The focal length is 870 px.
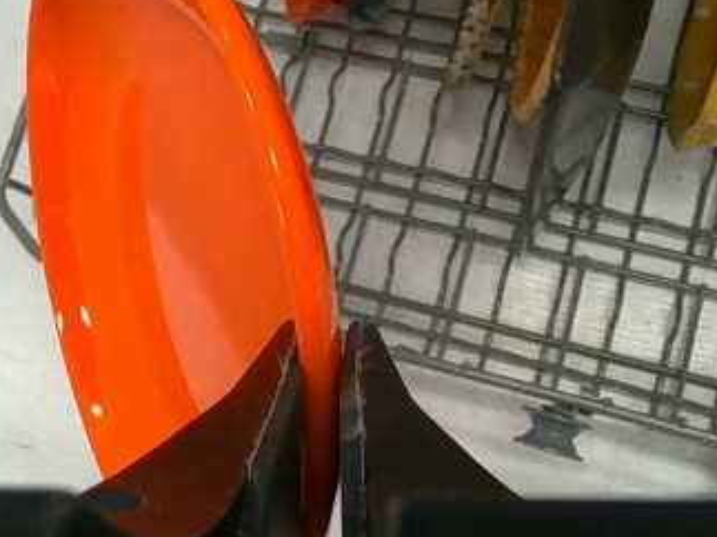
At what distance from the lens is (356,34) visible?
48.7cm

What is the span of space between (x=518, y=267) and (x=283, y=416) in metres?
0.362

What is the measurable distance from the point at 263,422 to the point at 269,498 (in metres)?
0.022

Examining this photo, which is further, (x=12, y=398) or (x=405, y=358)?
(x=12, y=398)

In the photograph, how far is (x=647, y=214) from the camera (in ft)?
1.452

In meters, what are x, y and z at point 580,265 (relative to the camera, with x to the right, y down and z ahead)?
(0.112, -0.002, 0.438)

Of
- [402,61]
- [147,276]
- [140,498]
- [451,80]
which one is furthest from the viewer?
[402,61]

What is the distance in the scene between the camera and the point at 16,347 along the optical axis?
1.657 ft

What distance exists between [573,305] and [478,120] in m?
0.112

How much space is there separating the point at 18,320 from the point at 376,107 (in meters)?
0.241

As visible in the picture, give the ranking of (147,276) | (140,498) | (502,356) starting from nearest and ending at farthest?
(140,498)
(147,276)
(502,356)

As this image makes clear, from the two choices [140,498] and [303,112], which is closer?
[140,498]

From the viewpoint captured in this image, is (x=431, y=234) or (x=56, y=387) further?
(x=56, y=387)

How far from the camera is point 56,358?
498 mm

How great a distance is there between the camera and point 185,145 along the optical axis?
21.1cm

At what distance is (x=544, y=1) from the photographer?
443 mm

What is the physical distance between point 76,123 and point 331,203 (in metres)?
0.245

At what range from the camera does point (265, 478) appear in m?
0.084

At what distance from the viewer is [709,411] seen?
41.5cm

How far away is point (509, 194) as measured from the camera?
0.452 m

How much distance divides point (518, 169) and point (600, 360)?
0.107 meters

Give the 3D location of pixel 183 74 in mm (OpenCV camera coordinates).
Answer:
(-41, -46, 204)

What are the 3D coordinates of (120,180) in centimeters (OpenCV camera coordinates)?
(-6.3, -2.3, 23.2)
